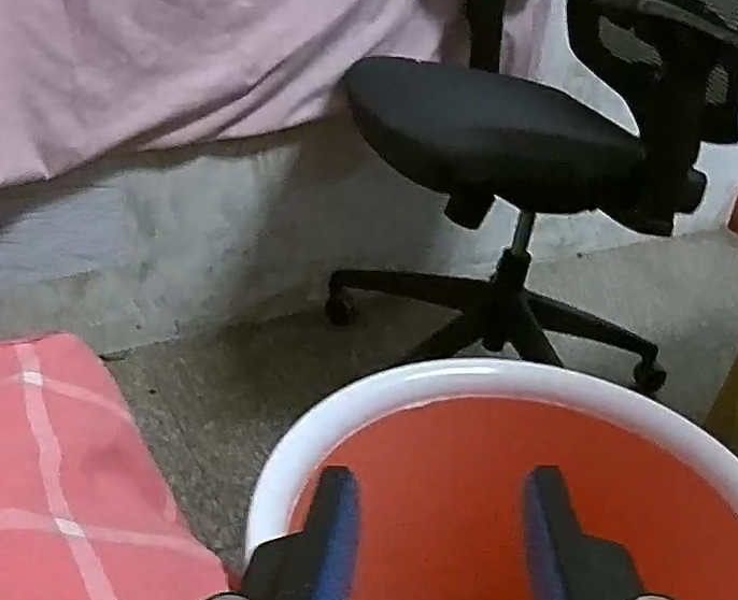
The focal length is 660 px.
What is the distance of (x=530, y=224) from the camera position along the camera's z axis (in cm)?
98.4

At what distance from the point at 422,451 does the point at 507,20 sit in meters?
0.938

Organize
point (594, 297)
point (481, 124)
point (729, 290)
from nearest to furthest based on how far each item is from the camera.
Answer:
point (481, 124) < point (594, 297) < point (729, 290)

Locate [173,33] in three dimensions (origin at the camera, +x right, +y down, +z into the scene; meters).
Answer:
(-0.279, -0.371, 0.846)

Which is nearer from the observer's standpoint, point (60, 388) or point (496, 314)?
point (60, 388)

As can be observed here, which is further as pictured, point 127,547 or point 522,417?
point 522,417

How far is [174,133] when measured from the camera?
924 millimetres

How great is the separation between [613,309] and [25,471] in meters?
1.400

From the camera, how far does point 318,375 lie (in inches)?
43.70

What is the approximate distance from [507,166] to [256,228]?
1.764 ft

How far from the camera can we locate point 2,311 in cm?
92.3

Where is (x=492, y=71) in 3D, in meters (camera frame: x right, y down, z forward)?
(0.202, -0.388, 1.057)

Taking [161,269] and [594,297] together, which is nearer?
[161,269]

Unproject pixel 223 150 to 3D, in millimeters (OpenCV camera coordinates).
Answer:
(-230, -234, 1001)

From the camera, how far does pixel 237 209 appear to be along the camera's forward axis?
1.075 m

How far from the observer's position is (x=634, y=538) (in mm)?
361

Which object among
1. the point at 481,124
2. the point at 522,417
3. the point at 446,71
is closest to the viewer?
the point at 522,417

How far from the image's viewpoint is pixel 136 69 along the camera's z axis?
84.4 cm

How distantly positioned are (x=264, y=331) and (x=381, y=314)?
9.30 inches

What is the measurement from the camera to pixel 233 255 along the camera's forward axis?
111.8 cm

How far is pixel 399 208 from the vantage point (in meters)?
1.240

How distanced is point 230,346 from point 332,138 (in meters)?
0.402

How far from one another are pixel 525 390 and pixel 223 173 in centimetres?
76.4
